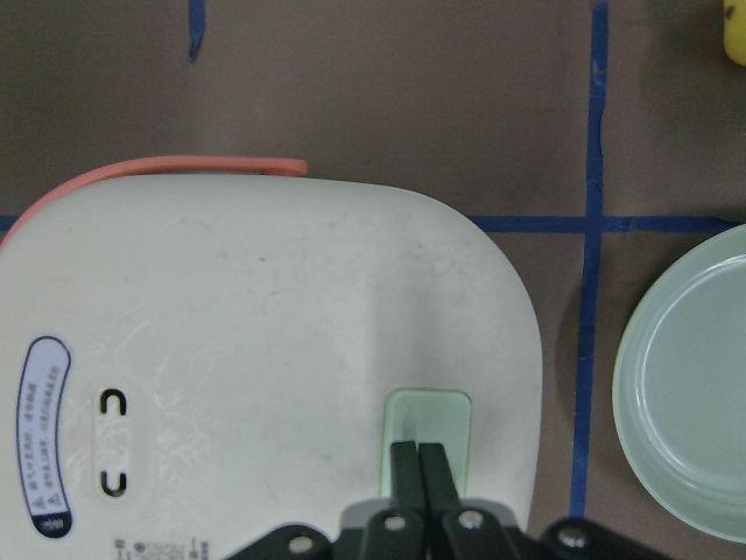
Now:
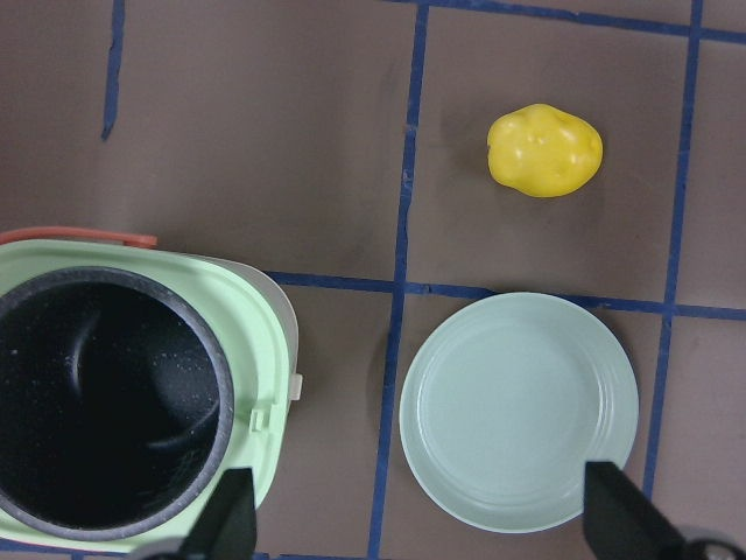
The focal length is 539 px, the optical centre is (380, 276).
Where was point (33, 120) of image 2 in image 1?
[101, 44]
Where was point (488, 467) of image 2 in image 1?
[728, 457]
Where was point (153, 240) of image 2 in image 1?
[302, 166]
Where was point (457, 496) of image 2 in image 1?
[689, 498]
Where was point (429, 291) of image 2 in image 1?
[636, 226]
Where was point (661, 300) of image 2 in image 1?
out of view
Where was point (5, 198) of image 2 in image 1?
[78, 149]
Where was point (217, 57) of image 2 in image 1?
out of view
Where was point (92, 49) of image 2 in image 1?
out of view
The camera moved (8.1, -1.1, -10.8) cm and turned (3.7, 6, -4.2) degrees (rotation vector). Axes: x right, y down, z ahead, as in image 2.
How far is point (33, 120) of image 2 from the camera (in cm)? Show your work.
Match in image 1: (101, 44)
Lens distortion: small
With the camera's turn undone = (101, 44) rotated by (-3.7, -6, 4.2) degrees = (52, 49)
Disparity in y = 49 − 120 = -71 px
Pixels from centre = 49 − 276 = -227 px
Depth = (focal length × move down − pixels from centre × move ahead) ÷ disparity = (539 × (-1.1) − (-227) × (-10.8)) ÷ (-71) = (-592.9 − 2451.6) ÷ (-71) = -3044.5 ÷ (-71) = 42.9 cm
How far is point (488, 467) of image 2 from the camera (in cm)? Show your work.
Match in image 1: (728, 457)
Lens distortion: small
With the camera's turn undone = (728, 457) rotated by (-3.7, -6, 4.2) degrees = (646, 507)
Disparity in x = 646 − 488 = 158 px
Pixels from centre = 646 − 380 = 266 px
Depth = (focal length × move right − pixels from centre × move ahead) ÷ disparity = (539 × 8.1 − 266 × (-10.8)) ÷ 158 = (4365.9 − (-2872.8)) ÷ 158 = 7238.7 ÷ 158 = 45.8 cm
